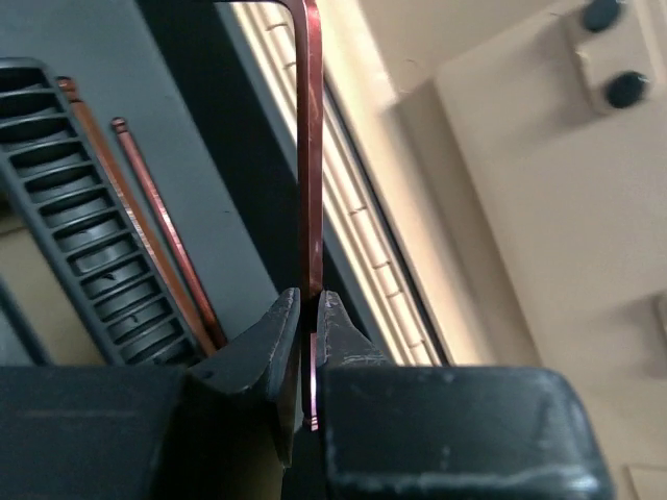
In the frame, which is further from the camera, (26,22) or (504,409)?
(26,22)

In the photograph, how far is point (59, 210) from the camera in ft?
0.401

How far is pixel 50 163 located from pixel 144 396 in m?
0.111

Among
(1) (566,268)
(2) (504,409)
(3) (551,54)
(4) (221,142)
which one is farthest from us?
(4) (221,142)

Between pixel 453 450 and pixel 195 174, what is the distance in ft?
0.654

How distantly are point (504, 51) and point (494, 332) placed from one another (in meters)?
0.148

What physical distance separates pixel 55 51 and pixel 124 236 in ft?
0.334

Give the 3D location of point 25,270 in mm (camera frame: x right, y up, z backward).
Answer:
(-109, -6, -148)

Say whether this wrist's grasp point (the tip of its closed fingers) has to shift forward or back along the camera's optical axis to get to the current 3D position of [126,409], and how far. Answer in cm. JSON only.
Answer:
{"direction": "back", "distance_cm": 10.6}

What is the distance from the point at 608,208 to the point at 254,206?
0.528 ft

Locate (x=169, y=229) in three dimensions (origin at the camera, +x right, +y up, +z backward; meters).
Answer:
(-0.073, 0.011, -0.191)

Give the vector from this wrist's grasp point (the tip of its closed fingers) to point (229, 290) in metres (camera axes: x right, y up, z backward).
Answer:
(-0.044, -0.002, -0.059)

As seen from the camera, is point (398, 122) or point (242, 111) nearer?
point (242, 111)

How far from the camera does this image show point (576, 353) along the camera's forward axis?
7.91 inches

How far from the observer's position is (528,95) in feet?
0.551

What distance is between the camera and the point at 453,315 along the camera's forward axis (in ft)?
0.753

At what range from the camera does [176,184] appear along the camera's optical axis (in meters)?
0.199

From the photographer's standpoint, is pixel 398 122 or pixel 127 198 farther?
pixel 398 122

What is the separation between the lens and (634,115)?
15.2 centimetres

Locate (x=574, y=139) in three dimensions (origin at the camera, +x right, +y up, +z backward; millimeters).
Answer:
(102, 47, -165)

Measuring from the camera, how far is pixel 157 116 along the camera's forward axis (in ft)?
0.652

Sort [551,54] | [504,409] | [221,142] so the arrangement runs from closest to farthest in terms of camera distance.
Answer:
[504,409] < [551,54] < [221,142]

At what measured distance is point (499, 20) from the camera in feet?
0.551

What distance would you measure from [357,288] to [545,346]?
10.2 cm

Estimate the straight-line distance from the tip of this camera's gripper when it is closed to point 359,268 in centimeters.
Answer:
6.6

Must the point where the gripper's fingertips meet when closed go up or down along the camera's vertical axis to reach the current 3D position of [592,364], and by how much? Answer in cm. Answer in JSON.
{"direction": "down", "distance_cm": 3.7}

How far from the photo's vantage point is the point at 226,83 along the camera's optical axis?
0.193m
